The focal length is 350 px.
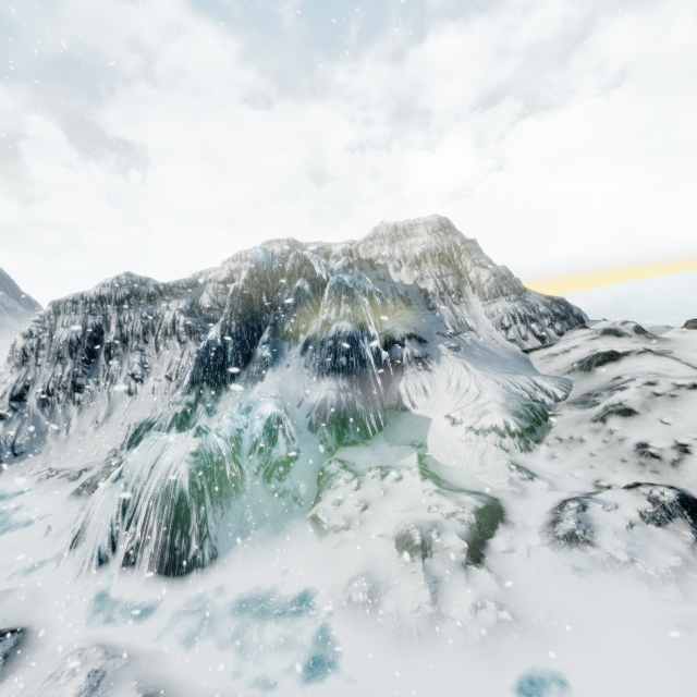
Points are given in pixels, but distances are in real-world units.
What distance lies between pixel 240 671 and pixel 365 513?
237 cm

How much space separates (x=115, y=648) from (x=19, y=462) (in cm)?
850

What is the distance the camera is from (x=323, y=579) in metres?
4.60

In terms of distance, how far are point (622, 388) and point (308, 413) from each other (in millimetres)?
6336

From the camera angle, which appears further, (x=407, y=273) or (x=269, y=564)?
(x=407, y=273)

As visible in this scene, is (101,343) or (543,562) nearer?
(543,562)

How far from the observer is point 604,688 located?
10.3 ft

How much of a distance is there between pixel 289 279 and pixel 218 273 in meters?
5.13

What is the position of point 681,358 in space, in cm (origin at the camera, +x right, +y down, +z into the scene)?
(725, 23, 759)

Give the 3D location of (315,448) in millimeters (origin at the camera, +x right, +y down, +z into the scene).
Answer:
(-689, 2066, 7227)

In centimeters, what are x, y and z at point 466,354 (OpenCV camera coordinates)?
(341, 17, 1006)

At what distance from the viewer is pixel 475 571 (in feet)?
13.8

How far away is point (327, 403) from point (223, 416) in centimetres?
227

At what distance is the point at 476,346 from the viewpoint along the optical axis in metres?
10.5

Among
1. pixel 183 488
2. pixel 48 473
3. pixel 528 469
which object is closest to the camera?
pixel 183 488

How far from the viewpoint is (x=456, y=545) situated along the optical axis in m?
4.47

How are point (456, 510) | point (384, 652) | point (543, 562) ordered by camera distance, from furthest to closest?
1. point (456, 510)
2. point (543, 562)
3. point (384, 652)

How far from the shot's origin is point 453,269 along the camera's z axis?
1247cm

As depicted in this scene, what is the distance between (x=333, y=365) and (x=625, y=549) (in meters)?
6.46

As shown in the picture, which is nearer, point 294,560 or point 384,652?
point 384,652

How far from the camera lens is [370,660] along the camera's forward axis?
3635 millimetres

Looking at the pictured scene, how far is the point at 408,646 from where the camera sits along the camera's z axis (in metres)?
3.63

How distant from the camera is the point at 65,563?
568cm
